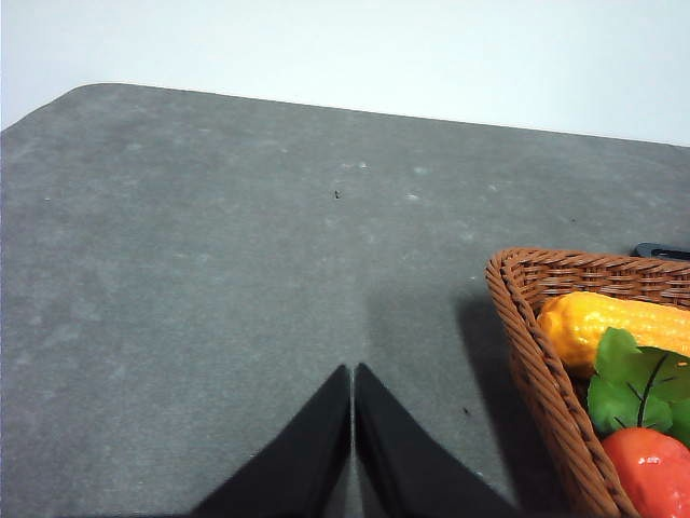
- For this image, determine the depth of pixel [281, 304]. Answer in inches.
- Maybe 13.1 inches.
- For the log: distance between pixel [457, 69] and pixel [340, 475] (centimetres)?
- Roughly 69.5 centimetres.
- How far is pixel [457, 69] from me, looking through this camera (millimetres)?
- About 701 millimetres.
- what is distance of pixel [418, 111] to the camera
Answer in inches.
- The camera is 28.9 inches from pixel [418, 111].
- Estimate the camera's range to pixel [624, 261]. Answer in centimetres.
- 30.8 centimetres.
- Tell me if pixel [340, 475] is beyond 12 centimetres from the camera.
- nope
